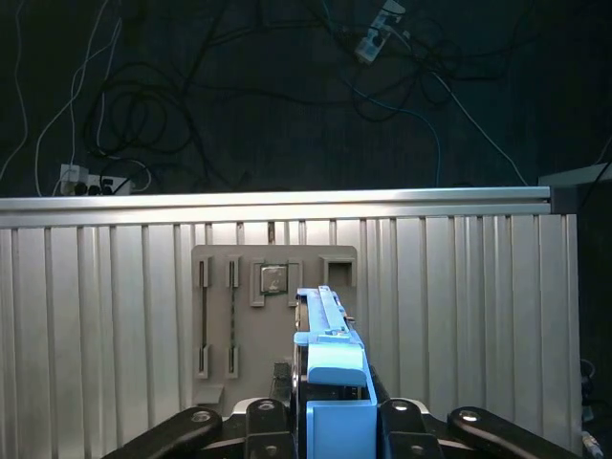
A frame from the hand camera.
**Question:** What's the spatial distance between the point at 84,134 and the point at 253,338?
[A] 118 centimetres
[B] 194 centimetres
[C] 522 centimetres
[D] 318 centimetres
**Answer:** A

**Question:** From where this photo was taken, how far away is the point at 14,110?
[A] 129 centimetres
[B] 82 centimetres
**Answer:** A

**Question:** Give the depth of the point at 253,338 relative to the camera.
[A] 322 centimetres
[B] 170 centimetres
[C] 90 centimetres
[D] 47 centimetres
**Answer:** D

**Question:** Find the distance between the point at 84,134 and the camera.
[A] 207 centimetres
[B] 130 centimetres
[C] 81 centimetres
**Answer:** B

